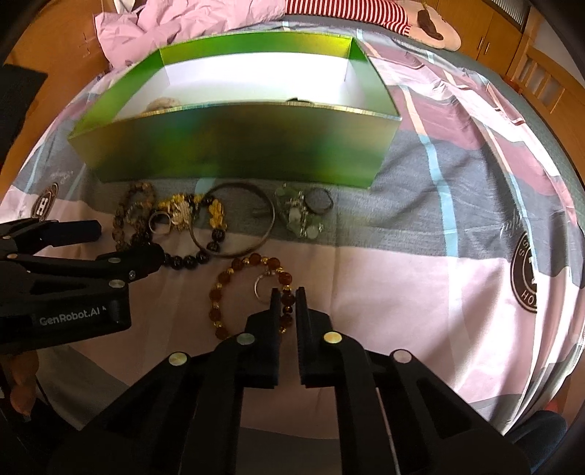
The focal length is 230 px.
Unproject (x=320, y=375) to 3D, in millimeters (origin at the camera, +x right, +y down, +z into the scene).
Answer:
(10, 46, 65)

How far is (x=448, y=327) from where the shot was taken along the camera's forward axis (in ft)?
0.410

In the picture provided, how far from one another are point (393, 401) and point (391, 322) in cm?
8.1

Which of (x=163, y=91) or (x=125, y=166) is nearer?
(x=125, y=166)

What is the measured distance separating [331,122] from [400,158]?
10.9 cm

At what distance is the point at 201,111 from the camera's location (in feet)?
0.366

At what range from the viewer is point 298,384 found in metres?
0.113

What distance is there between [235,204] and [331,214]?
0.071 m

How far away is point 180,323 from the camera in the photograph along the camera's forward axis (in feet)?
0.416

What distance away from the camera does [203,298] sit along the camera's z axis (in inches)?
5.30

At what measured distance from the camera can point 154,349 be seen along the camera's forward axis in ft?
0.385

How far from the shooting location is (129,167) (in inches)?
6.19

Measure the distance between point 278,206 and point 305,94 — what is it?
167mm

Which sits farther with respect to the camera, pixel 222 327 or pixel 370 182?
pixel 370 182

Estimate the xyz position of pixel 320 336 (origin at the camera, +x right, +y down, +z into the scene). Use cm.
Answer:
(1.2, 3.8, 8.2)

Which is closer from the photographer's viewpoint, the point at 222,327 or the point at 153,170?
the point at 222,327

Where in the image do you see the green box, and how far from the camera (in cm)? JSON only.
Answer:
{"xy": [238, 146], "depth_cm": 14.0}

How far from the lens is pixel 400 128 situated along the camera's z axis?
211mm

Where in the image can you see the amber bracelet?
(219, 292)
